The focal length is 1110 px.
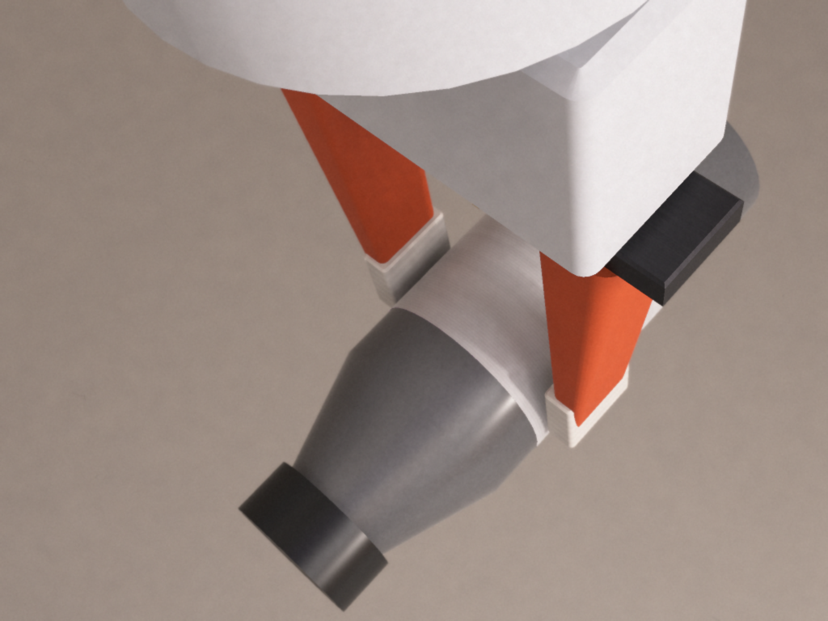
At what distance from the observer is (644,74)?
0.380ft

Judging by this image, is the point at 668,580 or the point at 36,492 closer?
the point at 668,580

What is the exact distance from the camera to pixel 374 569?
0.219 m

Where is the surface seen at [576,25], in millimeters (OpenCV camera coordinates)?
(15, -27, 104)

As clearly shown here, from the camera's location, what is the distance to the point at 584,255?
137 mm

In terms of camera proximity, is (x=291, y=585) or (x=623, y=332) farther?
(x=291, y=585)

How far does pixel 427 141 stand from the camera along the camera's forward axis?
0.475 feet

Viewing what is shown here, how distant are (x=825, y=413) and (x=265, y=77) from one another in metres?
0.668

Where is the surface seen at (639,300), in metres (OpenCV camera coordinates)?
(0.036, -0.002, 0.176)

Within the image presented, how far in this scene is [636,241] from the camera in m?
0.146

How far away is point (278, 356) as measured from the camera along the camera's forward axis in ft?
2.467

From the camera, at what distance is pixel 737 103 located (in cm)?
100.2

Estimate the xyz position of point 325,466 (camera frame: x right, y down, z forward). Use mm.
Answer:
(-17, 31, 217)

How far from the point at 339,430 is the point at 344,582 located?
2.9cm

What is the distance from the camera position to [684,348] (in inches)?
29.78

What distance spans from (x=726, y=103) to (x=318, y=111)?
0.234 feet

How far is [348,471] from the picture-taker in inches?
8.48

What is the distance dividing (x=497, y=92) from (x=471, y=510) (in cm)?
55.1

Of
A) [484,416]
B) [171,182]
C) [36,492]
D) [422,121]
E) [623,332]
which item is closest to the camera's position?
[422,121]

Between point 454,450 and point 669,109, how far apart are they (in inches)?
4.06

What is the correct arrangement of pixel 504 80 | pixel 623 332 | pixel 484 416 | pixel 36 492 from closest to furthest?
pixel 504 80, pixel 623 332, pixel 484 416, pixel 36 492

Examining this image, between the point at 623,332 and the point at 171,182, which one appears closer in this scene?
the point at 623,332
